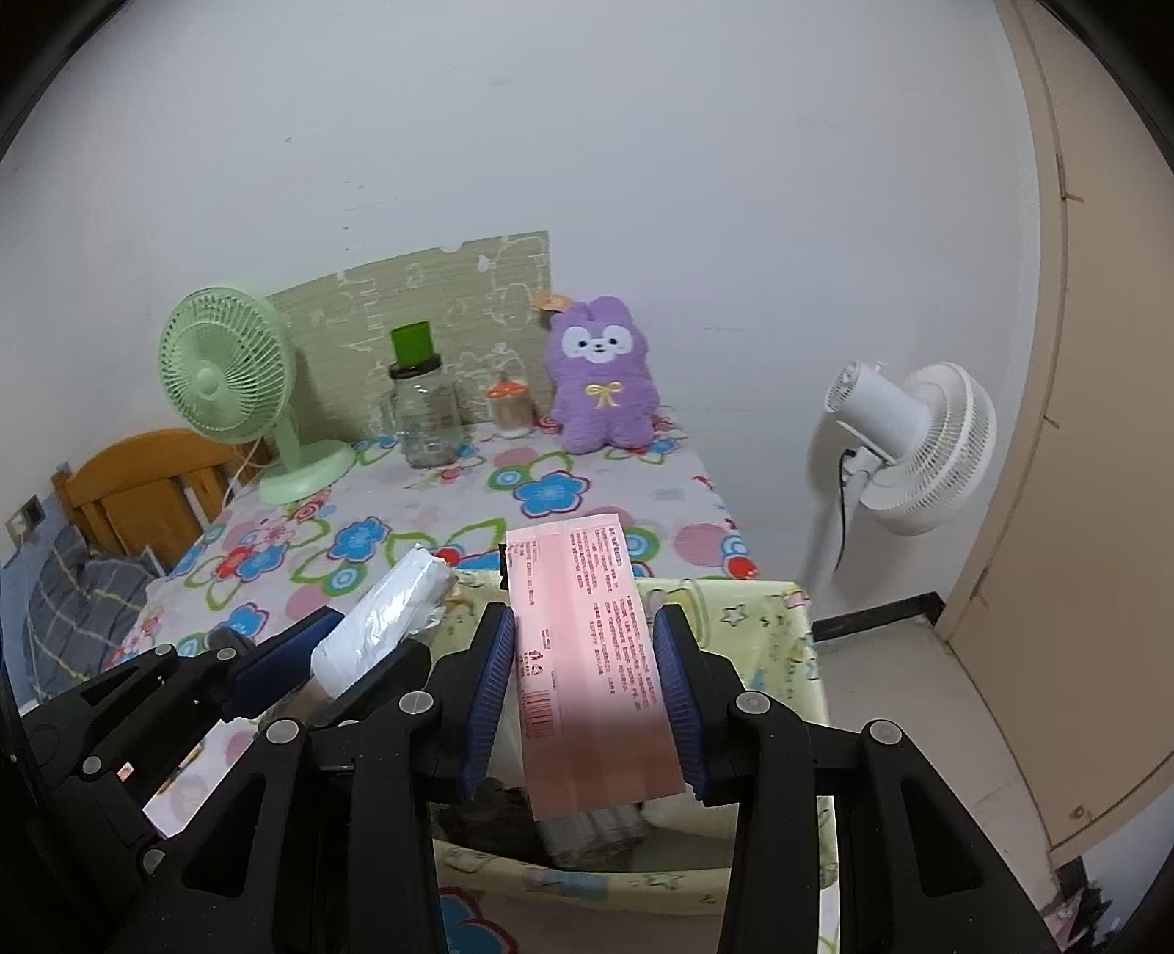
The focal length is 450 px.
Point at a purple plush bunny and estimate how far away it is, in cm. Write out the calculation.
Position in the image: (605, 395)
Opposite edges: (553, 382), (646, 368)
Apparent size = √((646 - 553)² + (382 - 368)²) = 94 px
Real size ≈ 12.3 cm
Depth = focal length · real size / apparent size = 450 · 12.3 / 94 = 58.9 cm
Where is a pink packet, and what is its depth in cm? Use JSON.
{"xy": [596, 737], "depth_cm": 10.1}
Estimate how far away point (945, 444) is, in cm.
46.5
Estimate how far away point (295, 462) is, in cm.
57.9
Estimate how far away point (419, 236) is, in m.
0.537
